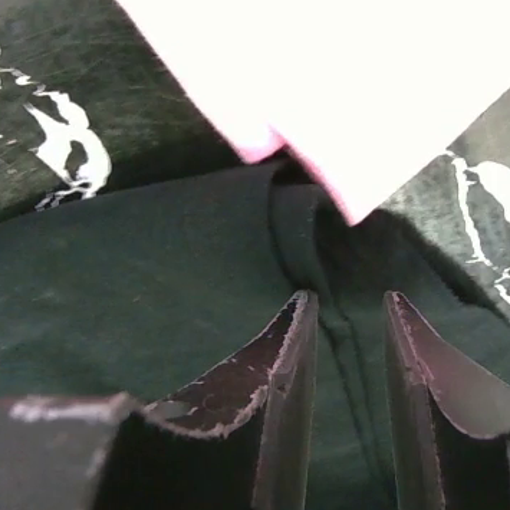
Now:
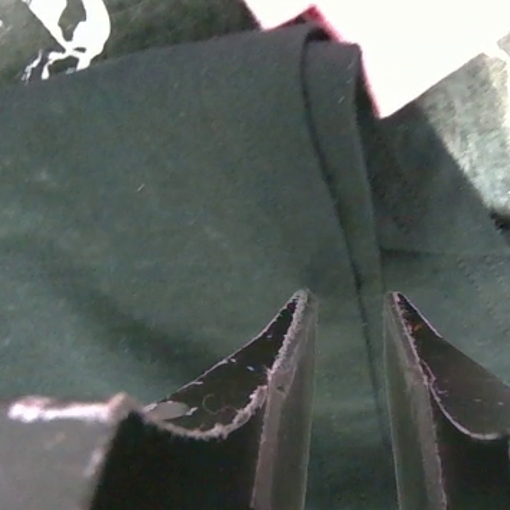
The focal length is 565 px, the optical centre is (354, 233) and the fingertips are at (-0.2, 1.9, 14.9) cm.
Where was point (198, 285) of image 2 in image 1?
[194, 365]
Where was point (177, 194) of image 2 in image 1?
[169, 299]
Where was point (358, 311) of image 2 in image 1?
[336, 370]
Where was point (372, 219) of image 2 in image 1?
[339, 298]
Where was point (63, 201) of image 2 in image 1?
[69, 311]
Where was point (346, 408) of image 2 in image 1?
[337, 452]
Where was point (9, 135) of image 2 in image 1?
[18, 266]
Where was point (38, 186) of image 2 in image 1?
[45, 302]
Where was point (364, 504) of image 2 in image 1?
out of view
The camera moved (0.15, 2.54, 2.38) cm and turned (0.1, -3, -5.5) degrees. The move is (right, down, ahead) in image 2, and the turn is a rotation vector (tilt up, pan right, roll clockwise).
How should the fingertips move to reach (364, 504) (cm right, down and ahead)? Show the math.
Same point in image 1: out of view, so can't triangulate
Depth by eye: about 18.4 cm
Right of the camera = (x - centre x) * depth / focal length = (364 - 354) * 18.4 / 565 = 0.3 cm
Down from the camera = (y - centre y) * depth / focal length = (504 - 233) * 18.4 / 565 = 8.8 cm
From the fingertips = (right, down, depth) - fingertips = (0.3, 8.8, 18.4) - (-0.2, 1.9, 14.9) = (0.5, 6.9, 3.5) cm
Is that point where the fingertips would close? no
